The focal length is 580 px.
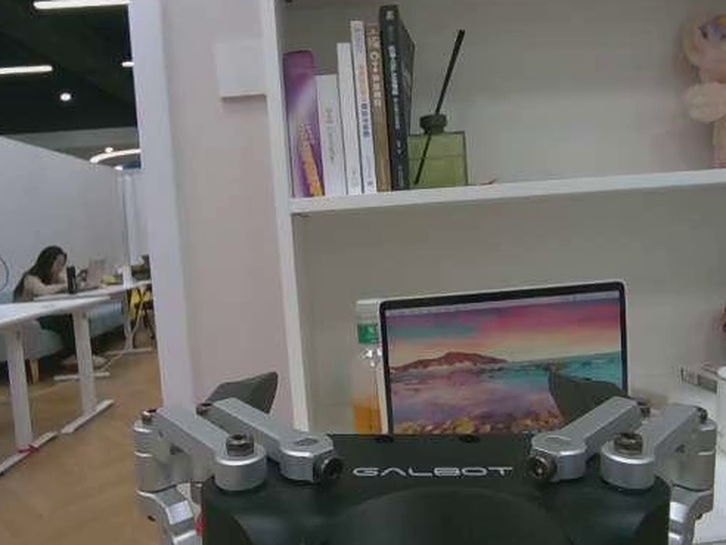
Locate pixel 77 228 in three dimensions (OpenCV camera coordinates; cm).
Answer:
(-283.9, -44.5, 585.4)

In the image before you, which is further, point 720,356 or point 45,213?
point 45,213

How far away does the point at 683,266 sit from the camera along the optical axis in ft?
3.295

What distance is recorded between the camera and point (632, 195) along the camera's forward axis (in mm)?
992

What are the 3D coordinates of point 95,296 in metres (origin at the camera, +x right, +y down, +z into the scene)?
(-1.919, 0.166, 4.236)

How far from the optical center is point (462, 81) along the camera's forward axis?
97.0cm

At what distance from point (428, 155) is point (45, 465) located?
2.855m

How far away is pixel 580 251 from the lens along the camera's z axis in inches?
39.27

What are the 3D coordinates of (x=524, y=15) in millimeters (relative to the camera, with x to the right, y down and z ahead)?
(275, -438, 963)

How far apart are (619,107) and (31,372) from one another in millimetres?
4991

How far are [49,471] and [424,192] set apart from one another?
281.8 cm

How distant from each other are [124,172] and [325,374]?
6051mm

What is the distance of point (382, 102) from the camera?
786 mm

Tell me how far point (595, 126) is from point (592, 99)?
46mm

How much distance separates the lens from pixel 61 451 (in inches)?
121.81

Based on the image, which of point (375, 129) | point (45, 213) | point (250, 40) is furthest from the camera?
point (45, 213)

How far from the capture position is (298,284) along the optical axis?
787 mm

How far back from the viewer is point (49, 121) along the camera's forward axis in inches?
248.97

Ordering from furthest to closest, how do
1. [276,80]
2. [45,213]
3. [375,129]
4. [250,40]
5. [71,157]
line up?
[71,157] → [45,213] → [250,40] → [375,129] → [276,80]

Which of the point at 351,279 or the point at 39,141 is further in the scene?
the point at 39,141

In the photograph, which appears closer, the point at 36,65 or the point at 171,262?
the point at 171,262

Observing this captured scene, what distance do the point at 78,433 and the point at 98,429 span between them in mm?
100

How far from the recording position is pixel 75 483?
105.34 inches
